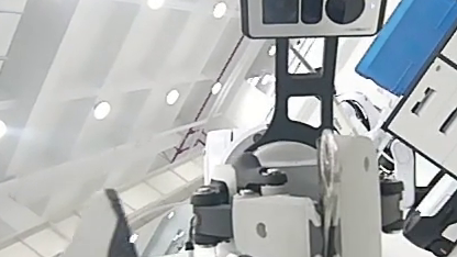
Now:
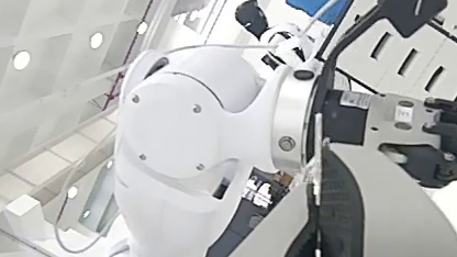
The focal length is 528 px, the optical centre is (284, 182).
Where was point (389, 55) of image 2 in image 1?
out of view
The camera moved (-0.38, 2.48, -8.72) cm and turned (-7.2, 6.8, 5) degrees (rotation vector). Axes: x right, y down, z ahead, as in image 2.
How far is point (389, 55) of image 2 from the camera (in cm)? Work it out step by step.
In image 1: out of view, so can't triangulate
Depth ≈ 211.3 cm
